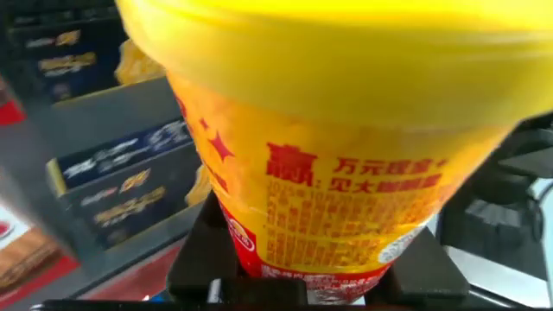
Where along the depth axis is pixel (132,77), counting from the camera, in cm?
Approximately 43.5 centimeters

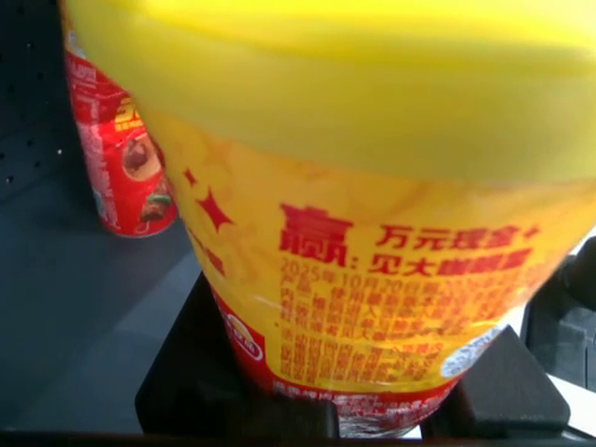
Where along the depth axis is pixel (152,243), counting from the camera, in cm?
Approximately 35.9 centimeters

